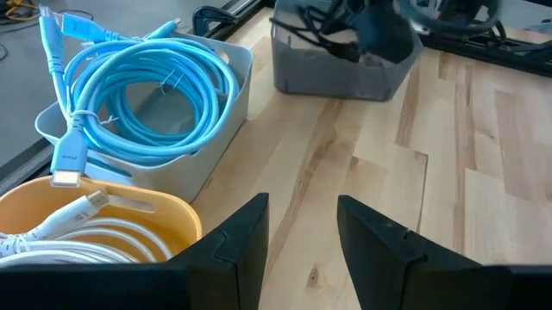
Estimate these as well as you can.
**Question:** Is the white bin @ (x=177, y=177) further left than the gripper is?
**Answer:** yes

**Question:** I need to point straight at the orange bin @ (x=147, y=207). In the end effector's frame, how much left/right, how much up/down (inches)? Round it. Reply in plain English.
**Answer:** The sideways and vertical offset from the gripper's axis to the orange bin @ (x=147, y=207) is 4 inches left and 2 inches down.

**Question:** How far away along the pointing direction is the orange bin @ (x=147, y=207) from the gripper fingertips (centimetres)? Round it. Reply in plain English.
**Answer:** The approach depth from the fingertips to the orange bin @ (x=147, y=207) is about 9 centimetres.

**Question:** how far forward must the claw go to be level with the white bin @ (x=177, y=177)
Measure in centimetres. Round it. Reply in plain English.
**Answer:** Ignoring sideways offset, the white bin @ (x=177, y=177) is ahead of the fingertips along the gripper's axis by 12 centimetres.

